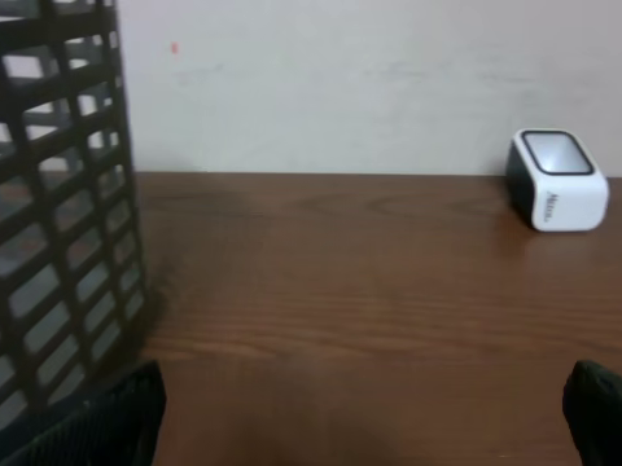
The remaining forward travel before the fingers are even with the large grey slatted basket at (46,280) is 4.0 inches.
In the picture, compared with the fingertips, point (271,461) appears lower.
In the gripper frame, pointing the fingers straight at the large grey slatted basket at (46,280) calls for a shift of 6.0 inches to the left and 1.5 inches down.
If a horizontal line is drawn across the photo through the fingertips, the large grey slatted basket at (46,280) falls above it.
